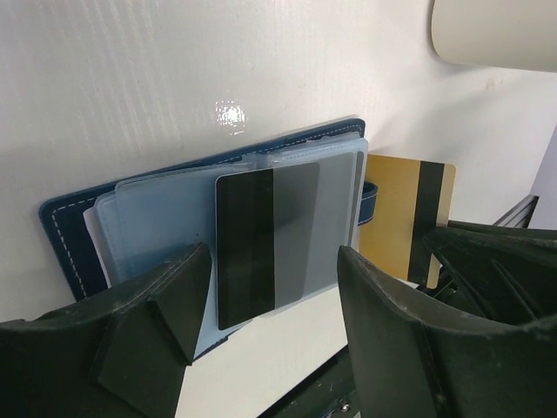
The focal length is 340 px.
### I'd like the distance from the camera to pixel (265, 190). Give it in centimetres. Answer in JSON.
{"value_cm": 15.5}

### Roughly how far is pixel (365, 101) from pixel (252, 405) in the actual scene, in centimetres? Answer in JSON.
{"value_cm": 22.0}

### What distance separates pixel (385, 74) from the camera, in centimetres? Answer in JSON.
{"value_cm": 19.6}

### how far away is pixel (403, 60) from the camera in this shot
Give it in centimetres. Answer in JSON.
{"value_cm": 20.1}

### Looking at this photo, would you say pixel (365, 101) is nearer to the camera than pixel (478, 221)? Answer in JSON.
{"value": true}

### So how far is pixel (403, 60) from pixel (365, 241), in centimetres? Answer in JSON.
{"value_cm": 11.6}

